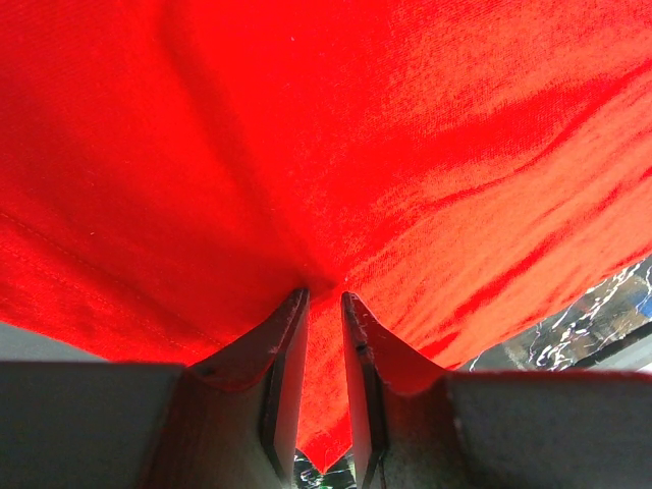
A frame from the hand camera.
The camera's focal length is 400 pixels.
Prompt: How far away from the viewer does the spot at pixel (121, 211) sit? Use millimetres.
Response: 97 mm

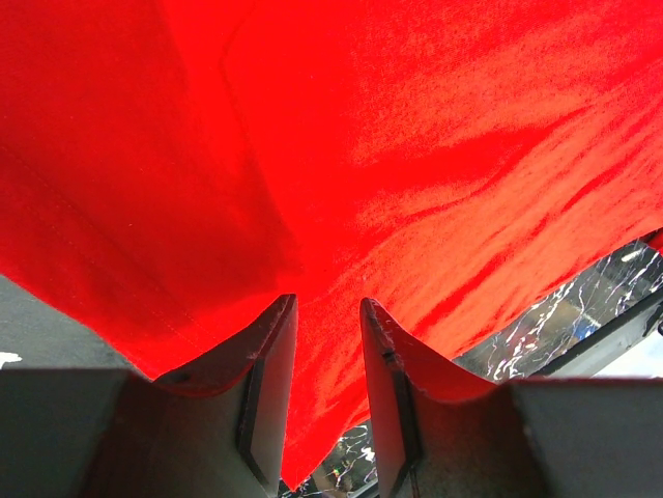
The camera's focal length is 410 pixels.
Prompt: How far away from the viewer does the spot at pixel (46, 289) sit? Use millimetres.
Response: 105 mm

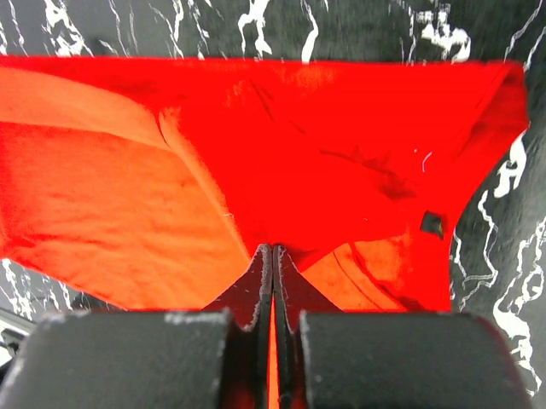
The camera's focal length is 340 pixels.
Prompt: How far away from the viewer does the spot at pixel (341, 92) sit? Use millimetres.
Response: 237 mm

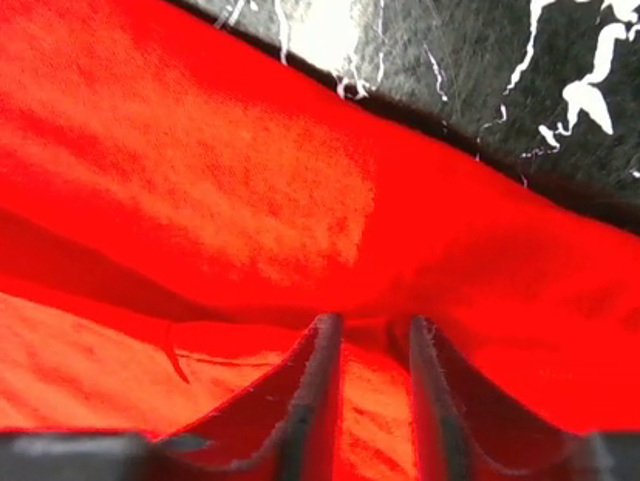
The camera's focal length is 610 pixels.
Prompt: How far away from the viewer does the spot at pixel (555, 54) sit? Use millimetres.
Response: 125 mm

